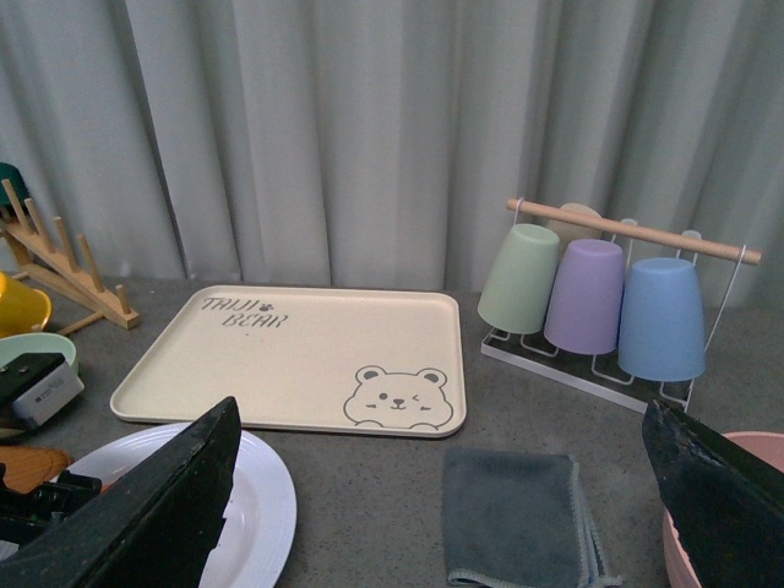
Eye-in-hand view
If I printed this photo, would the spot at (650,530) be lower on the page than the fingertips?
yes

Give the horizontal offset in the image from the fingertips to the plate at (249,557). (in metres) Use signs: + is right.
-0.114

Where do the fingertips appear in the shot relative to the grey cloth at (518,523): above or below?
above

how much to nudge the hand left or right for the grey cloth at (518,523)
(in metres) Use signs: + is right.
+0.094

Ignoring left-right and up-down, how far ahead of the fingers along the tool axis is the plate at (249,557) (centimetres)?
13.7

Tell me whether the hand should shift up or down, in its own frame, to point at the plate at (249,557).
down

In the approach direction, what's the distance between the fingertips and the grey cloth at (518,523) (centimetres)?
17.5

